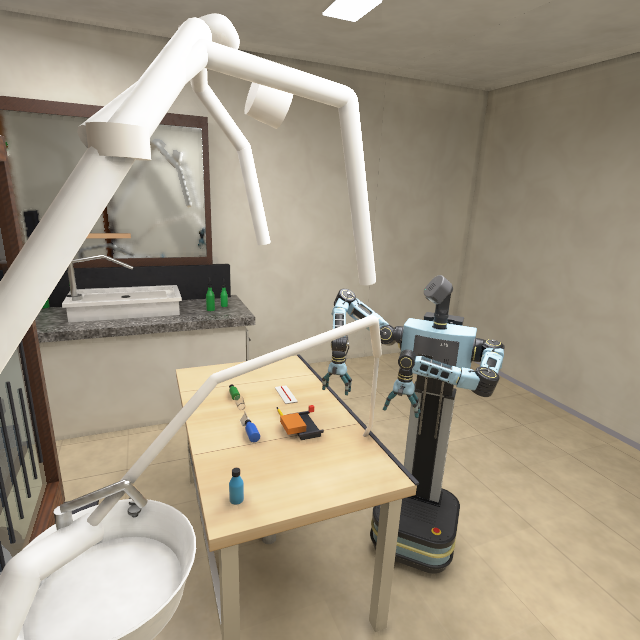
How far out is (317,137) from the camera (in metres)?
4.022

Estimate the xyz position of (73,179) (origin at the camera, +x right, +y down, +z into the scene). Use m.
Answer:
(-0.473, -0.269, 0.801)

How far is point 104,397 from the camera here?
3.174 metres

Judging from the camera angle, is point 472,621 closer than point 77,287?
Yes

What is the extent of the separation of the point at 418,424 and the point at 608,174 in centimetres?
287.6

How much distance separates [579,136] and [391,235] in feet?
6.238

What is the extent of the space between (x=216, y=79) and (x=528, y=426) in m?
4.001

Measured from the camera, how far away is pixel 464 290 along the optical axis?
16.974 feet

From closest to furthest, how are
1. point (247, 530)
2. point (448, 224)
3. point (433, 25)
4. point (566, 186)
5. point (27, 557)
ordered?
1. point (27, 557)
2. point (247, 530)
3. point (433, 25)
4. point (566, 186)
5. point (448, 224)

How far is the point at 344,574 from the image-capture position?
2.141 m

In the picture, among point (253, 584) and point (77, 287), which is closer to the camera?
point (253, 584)

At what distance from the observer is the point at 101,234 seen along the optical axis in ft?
11.290

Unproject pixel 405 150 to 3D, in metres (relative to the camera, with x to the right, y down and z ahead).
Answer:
(0.903, -1.790, 4.412)

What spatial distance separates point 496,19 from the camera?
273.8cm

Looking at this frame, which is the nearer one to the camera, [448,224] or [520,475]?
[520,475]

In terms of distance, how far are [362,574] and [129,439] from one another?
2008mm

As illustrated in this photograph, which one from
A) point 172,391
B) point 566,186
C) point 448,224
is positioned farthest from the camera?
point 448,224

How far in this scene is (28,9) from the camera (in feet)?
9.532

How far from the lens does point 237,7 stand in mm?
2726

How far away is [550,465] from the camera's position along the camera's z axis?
3.094 metres

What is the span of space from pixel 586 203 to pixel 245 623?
13.166ft

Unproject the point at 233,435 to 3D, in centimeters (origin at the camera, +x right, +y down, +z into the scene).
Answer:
(-39.6, 52.9, 191.5)

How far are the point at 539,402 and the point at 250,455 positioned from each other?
332.8 centimetres
